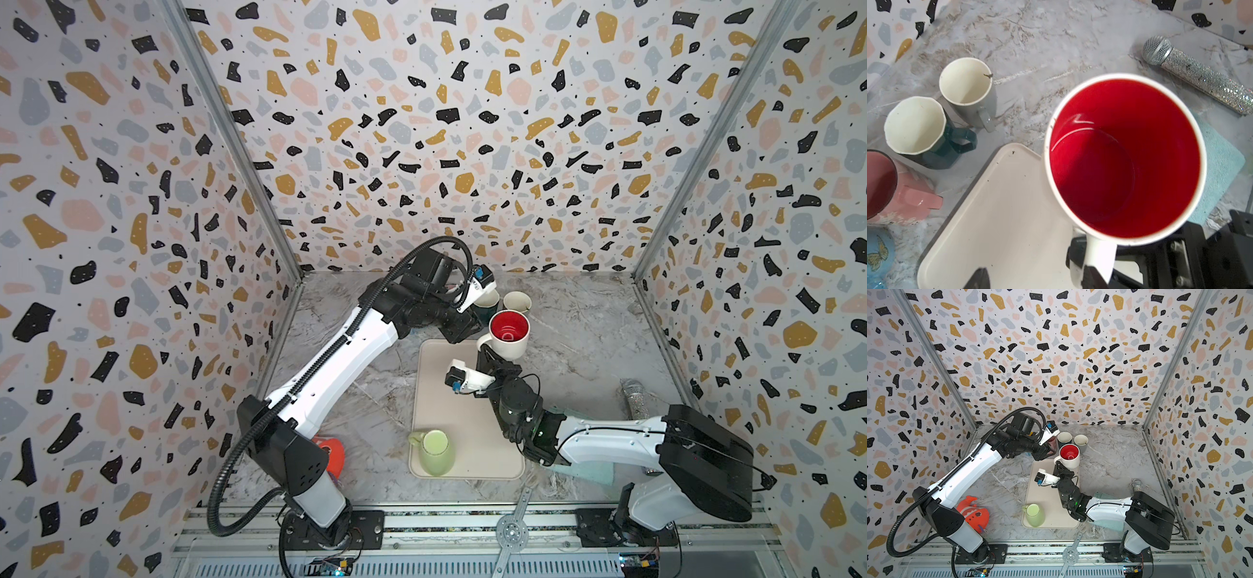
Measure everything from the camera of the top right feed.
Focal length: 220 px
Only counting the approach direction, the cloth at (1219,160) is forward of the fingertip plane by 0.283 meters.
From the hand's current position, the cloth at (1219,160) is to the right.
